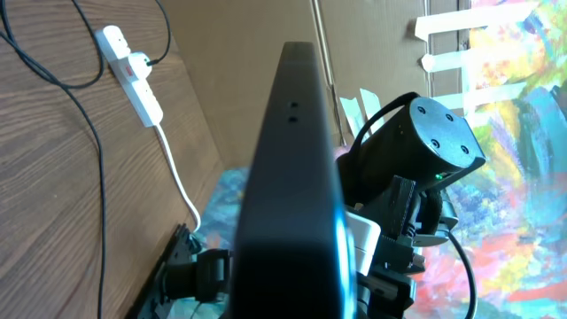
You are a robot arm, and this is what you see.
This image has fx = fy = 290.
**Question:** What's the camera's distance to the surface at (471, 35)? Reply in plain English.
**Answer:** The surface at (471, 35) sits 84.8 cm from the camera.

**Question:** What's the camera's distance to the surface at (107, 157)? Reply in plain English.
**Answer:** The surface at (107, 157) sits 50.4 cm from the camera.

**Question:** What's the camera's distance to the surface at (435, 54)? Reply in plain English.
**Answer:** The surface at (435, 54) sits 87.4 cm from the camera.

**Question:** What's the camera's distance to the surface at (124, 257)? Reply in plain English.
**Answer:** The surface at (124, 257) sits 49.4 cm from the camera.

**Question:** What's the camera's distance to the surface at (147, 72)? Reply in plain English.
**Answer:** The surface at (147, 72) sits 58.3 cm from the camera.

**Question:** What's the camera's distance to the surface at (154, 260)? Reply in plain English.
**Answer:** The surface at (154, 260) sits 57.0 cm from the camera.

